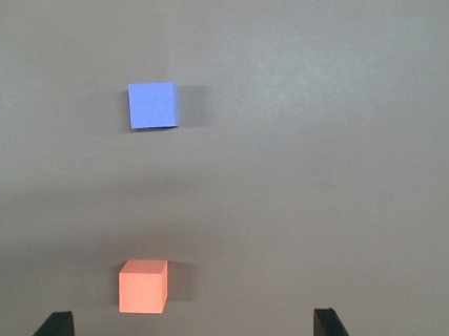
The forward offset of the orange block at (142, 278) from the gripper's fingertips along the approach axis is 16 inches.
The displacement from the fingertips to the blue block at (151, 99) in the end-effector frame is 3 inches left, 4 inches up and 16 inches forward.
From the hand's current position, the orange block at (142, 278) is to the left.
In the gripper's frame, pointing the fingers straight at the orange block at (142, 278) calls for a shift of 4 inches left and 6 inches down.
